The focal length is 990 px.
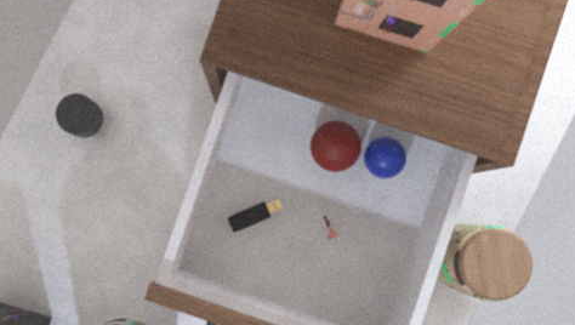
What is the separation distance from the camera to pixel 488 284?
84.9 centimetres

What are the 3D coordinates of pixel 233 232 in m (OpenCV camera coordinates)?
(-0.045, 0.059, 0.834)

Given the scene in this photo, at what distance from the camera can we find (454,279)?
0.89 metres

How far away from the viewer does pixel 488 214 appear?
1.00 meters

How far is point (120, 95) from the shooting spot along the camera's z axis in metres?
1.00

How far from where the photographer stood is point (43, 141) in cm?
99.2

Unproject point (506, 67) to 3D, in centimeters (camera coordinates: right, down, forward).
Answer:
(15.7, -6.8, 72.2)

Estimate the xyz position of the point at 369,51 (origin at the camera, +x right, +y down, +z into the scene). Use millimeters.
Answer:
(59, -80, 720)

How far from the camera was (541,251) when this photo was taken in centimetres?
190.4

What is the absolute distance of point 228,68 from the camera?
0.72 m

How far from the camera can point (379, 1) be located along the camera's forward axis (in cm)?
61.6

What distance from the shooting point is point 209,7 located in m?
1.00
